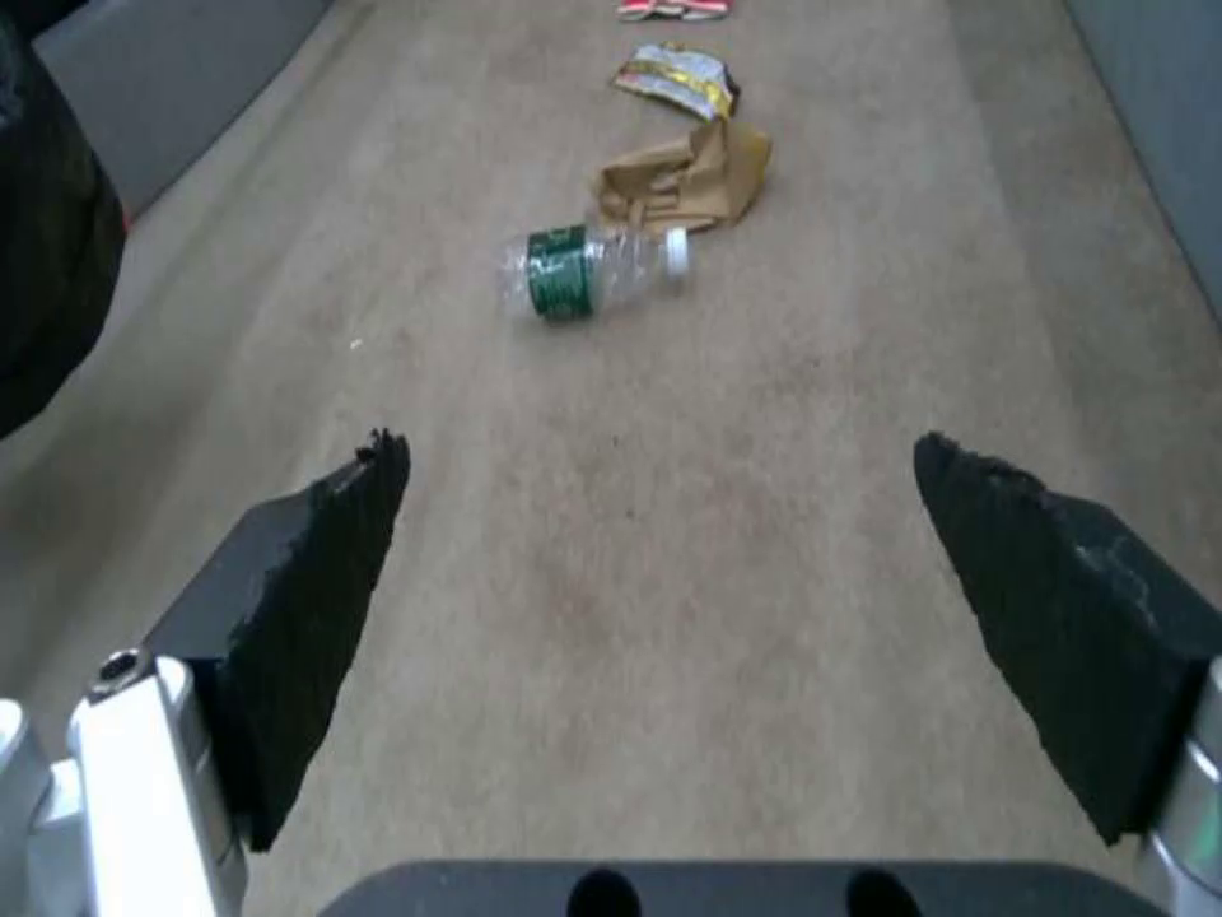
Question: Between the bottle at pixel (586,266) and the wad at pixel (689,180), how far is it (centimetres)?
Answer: 13.5

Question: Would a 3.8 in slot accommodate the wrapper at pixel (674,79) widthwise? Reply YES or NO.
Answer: YES

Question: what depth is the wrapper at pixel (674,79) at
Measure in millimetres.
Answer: 756

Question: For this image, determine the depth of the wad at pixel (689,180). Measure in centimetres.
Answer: 60.3

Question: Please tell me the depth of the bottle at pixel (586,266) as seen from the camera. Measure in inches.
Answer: 21.7

